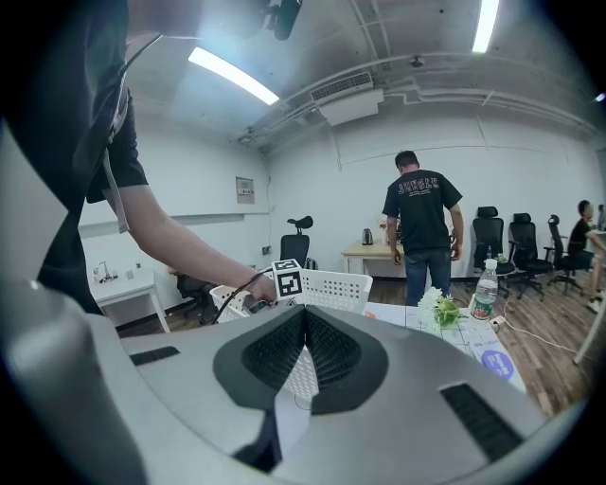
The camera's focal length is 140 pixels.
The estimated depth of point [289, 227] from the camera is 322.8 cm.
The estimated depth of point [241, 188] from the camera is 280.7 cm.
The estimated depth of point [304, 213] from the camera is 297.4 cm.
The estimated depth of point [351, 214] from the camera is 246.7 cm.
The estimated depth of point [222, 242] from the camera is 251.1 cm.
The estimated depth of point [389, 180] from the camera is 203.8 cm.
